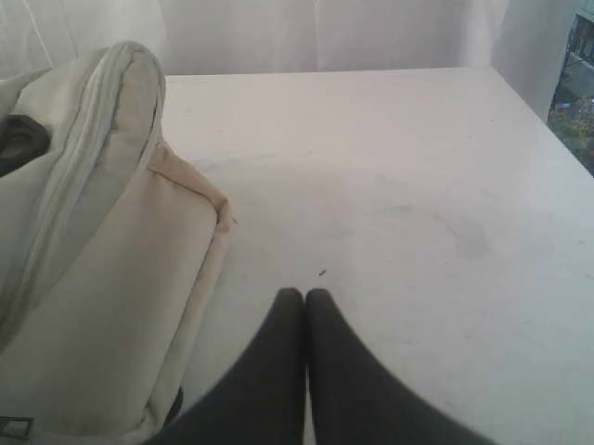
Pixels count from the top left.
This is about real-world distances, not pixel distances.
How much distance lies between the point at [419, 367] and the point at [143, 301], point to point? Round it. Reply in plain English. As the crow flies, the point at [419, 367] to the point at [143, 301] is 0.19m.
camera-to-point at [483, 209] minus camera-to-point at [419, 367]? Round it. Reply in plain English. Along the optical axis, the point at [483, 209] is offset behind the point at [419, 367] by 0.15m.
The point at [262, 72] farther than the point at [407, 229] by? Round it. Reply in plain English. The additional distance from the camera to the point at [262, 72], beyond the point at [407, 229], is 0.37m.
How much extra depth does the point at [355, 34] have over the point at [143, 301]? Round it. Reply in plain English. Measured from the camera, the point at [355, 34] sits behind the point at [143, 301] by 0.44m.
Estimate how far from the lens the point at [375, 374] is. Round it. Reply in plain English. From the viewpoint of this photo, the point at [375, 374] is 0.08m away.
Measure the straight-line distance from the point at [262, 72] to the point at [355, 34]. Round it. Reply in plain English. The point at [355, 34] lies at a distance from the point at [262, 72] of about 0.17m.
